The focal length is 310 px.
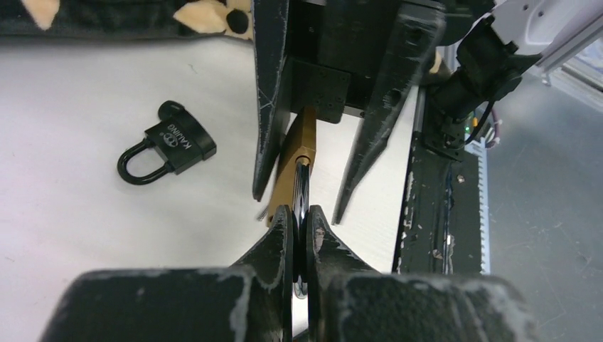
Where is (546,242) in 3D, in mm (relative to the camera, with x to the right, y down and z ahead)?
(346, 101, 437)

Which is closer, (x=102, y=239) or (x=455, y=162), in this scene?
(x=102, y=239)

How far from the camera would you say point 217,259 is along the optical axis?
0.941 feet

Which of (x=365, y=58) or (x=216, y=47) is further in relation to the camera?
(x=216, y=47)

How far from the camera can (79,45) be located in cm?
34.1

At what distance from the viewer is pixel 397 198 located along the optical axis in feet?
1.282

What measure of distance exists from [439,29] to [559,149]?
0.582 meters

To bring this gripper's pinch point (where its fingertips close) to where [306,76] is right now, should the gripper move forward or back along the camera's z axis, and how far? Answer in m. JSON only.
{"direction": "forward", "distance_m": 0.045}

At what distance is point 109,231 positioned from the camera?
0.268m

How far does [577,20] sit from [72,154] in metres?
0.879

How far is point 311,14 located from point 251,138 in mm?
209

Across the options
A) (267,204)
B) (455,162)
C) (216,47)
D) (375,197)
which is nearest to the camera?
(267,204)

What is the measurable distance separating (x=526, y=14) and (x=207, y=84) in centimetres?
37.8

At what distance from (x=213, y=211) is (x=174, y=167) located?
0.186ft

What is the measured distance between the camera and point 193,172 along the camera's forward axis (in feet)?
1.042

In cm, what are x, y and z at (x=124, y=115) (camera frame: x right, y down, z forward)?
(-19.1, -5.9, 32.2)

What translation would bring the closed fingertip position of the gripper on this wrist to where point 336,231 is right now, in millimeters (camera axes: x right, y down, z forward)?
(36, 47, 192)

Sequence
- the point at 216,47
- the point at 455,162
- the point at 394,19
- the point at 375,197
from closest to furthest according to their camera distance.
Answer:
the point at 394,19, the point at 375,197, the point at 216,47, the point at 455,162

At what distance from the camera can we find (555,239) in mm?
446

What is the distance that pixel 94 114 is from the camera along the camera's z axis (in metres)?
0.311

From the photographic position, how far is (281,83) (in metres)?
0.171

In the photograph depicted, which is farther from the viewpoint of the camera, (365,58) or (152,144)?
(152,144)

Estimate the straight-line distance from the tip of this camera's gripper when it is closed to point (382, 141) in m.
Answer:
0.062

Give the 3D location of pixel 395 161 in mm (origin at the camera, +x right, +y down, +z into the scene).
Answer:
(121, -15, 418)

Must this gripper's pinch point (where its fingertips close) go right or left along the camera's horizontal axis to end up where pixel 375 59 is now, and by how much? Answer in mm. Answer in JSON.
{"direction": "right", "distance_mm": 41}

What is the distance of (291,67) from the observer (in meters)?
0.184

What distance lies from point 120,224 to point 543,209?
0.568 metres
